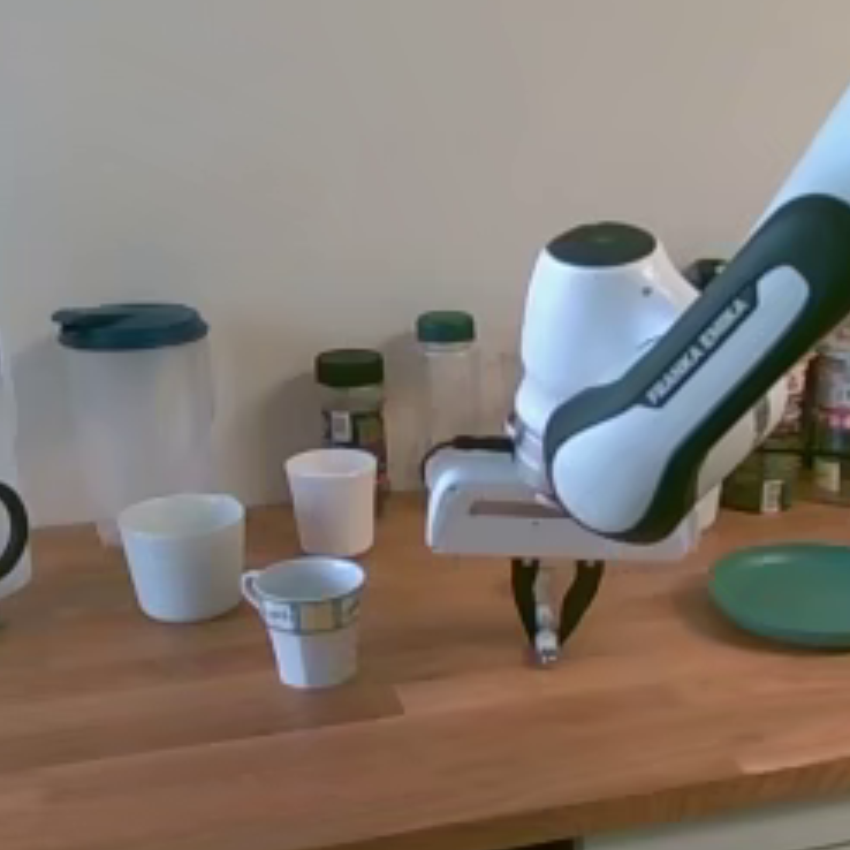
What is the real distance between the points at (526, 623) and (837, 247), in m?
0.467
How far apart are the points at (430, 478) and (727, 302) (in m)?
0.327
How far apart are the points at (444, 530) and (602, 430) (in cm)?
24.2
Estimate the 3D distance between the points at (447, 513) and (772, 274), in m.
0.356
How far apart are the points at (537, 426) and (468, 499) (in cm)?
8.9
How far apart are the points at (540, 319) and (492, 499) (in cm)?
15.8
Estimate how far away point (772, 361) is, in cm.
71.5
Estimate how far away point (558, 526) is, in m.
0.998
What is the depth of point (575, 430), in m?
0.794
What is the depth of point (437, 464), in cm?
97.2
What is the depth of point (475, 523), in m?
0.993
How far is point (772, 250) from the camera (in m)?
0.689
